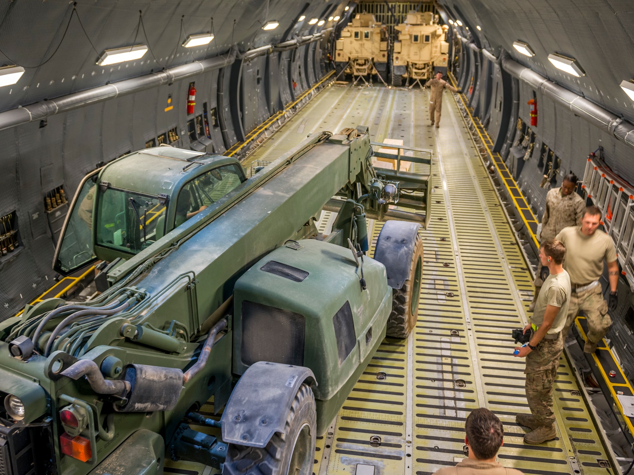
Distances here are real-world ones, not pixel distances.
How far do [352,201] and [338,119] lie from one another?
40.9ft

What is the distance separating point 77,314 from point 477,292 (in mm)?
5950

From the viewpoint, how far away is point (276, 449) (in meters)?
3.69

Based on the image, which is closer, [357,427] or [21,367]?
[21,367]

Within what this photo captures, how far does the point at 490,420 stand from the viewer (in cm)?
327

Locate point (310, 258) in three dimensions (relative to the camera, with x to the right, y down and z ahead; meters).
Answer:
(-0.06, 0.17, 4.99)

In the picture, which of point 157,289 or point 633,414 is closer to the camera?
point 157,289

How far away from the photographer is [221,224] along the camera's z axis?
15.7 feet

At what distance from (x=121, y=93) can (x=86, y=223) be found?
3.83 meters

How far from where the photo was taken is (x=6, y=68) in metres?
6.27

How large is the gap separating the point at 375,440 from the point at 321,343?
1640 mm

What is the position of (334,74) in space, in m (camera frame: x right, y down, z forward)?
(0.87, -7.86, 28.60)

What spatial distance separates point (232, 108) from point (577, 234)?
11015mm

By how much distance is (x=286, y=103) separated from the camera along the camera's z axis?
831 inches

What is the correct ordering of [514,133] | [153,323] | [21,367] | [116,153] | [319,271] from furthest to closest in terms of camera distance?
[514,133]
[116,153]
[319,271]
[153,323]
[21,367]

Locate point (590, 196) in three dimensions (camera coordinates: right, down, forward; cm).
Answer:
(384, -58, 826)

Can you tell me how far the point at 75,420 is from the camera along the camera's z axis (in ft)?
10.0

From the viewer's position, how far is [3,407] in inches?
124

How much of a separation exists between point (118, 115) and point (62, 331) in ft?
24.1

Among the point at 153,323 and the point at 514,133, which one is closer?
the point at 153,323

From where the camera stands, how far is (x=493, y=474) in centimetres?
318

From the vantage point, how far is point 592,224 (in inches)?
234

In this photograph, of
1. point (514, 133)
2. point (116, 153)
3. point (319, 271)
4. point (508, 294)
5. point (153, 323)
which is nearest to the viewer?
point (153, 323)
